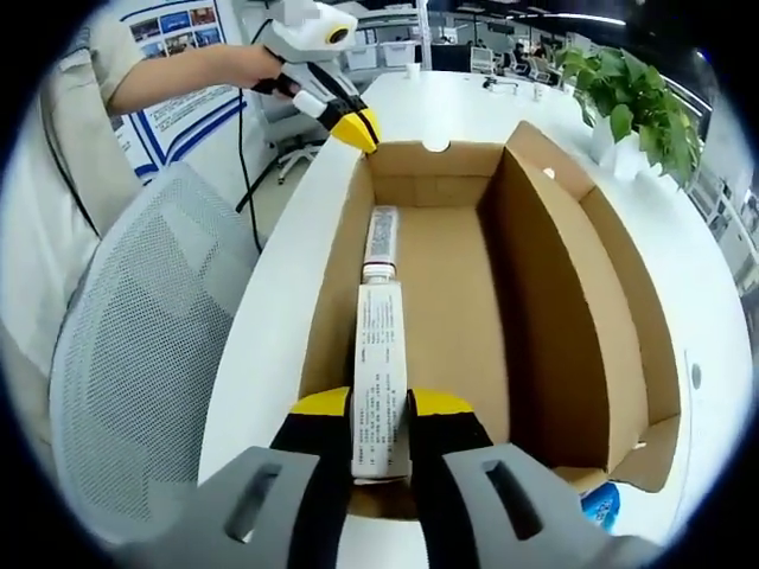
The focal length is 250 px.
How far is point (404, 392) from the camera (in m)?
0.112
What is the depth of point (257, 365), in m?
0.204
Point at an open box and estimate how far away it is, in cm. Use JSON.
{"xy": [569, 308], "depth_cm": 12.3}
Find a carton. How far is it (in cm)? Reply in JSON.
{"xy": [380, 377], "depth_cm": 11.9}
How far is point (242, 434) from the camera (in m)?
0.164
